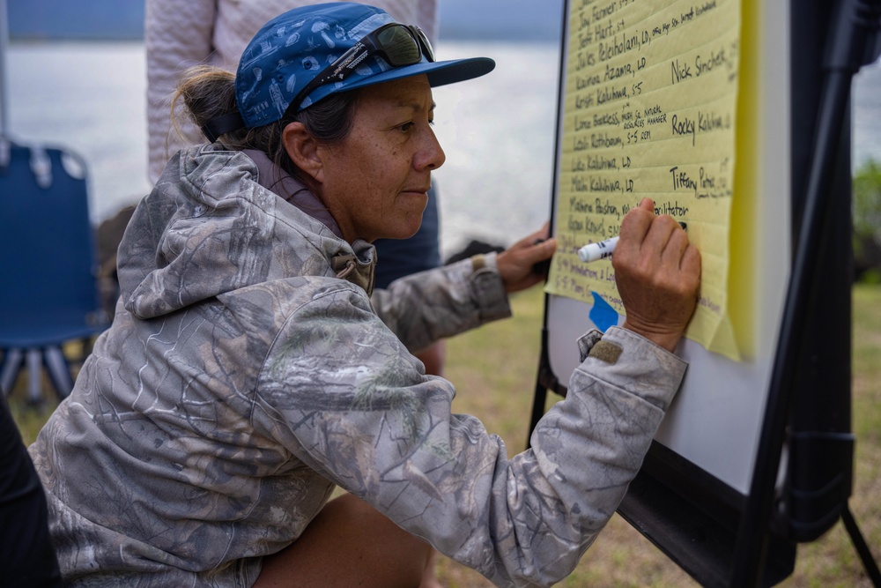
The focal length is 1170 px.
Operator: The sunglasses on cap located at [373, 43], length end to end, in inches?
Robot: 6.2 inches
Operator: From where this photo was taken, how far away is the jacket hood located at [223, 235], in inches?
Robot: 44.1 inches
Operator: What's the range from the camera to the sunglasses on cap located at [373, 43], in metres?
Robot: 1.192 metres
